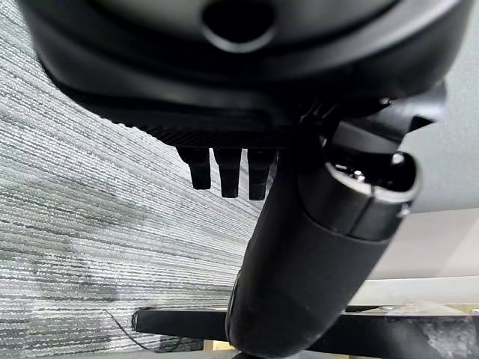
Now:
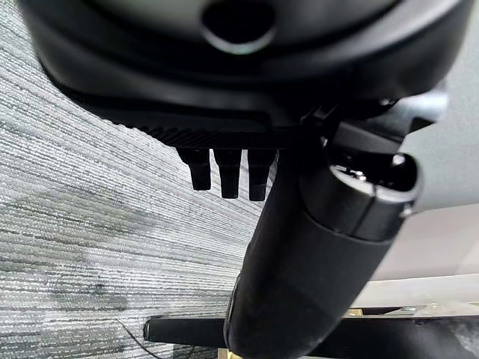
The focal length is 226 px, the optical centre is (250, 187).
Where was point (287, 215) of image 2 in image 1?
on the gripper
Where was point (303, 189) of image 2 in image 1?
on the gripper
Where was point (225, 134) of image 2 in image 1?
on the gripper
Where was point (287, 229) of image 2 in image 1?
on the gripper
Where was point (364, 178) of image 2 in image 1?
on the gripper
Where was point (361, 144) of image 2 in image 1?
on the gripper
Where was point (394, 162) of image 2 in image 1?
on the gripper
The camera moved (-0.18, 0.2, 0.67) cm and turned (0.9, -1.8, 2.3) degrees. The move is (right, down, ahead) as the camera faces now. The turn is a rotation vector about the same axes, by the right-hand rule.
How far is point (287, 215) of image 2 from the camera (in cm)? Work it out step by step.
In image 1: it moves with the camera, so can't triangulate
Depth: about 7.1 cm
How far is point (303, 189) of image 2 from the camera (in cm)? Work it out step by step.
In image 1: it moves with the camera, so can't triangulate
Depth: about 6.5 cm
